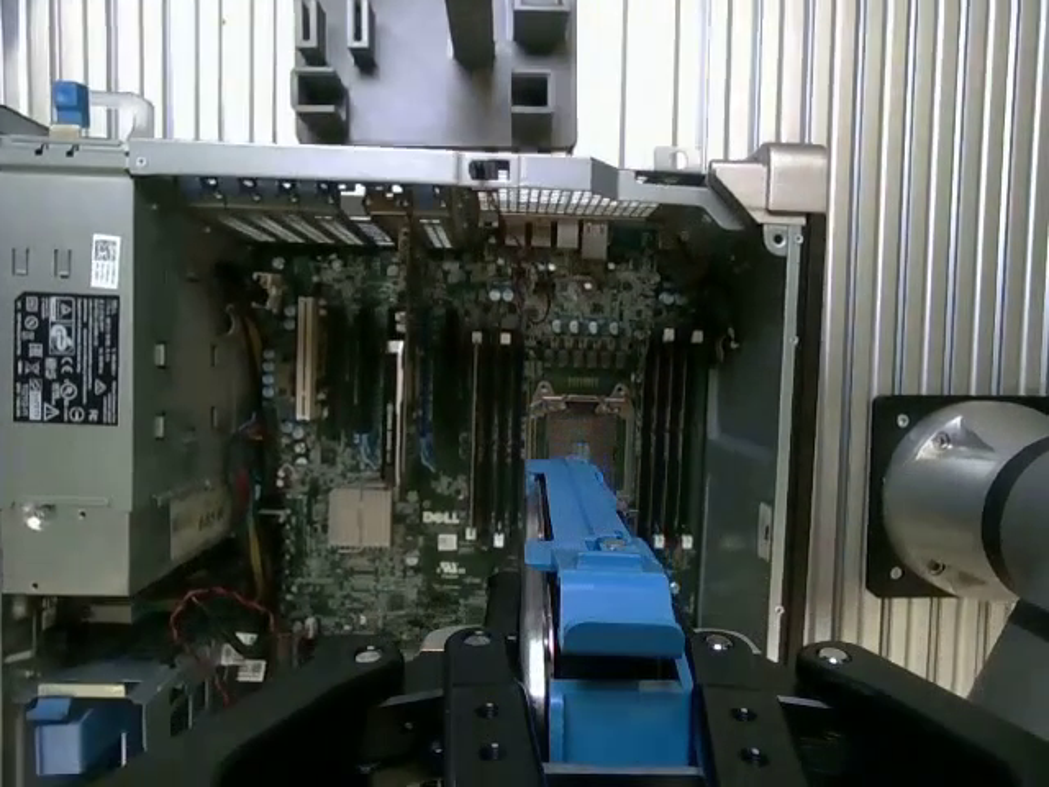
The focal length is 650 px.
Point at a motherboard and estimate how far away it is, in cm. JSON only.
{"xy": [423, 369], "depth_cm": 45.9}
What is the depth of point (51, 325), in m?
0.32
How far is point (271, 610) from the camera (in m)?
0.45
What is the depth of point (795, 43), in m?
0.49
